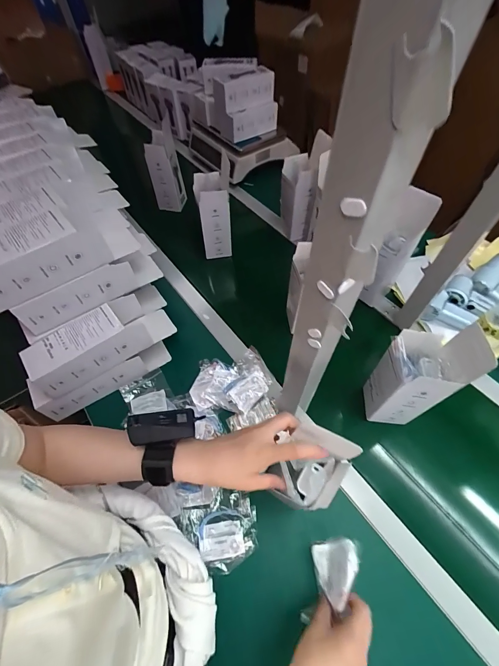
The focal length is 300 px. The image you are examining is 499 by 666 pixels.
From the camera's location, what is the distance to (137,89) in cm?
114.4

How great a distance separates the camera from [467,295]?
64.7 centimetres

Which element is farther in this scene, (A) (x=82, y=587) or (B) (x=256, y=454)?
(B) (x=256, y=454)

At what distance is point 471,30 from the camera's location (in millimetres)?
125

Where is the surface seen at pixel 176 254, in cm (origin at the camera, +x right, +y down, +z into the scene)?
(-23.3, -25.2, 95.2)

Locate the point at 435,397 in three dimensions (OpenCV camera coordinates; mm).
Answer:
(283, 98, 452)

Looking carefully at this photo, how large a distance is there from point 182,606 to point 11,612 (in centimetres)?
24.8

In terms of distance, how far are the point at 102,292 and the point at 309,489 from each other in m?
0.457

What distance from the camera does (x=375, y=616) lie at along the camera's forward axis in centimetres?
42.7

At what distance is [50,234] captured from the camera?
44.5 centimetres

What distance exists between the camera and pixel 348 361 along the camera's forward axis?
87.5 centimetres

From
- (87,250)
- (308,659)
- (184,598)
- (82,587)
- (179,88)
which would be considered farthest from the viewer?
(179,88)

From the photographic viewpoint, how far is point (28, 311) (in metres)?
0.473

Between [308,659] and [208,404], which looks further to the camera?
[208,404]

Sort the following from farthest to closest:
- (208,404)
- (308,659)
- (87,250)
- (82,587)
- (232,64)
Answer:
(232,64) > (208,404) > (87,250) > (308,659) > (82,587)

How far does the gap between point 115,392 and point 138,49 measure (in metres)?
1.405

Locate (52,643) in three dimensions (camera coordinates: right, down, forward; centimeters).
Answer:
(-11.8, 18.6, 17.8)

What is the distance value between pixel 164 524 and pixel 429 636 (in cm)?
39.0

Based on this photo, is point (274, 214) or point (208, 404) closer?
point (208, 404)

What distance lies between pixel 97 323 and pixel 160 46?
136.7cm

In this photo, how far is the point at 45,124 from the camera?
2.109ft

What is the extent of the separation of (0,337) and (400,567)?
91.91 inches

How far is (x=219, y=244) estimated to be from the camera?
2.526ft
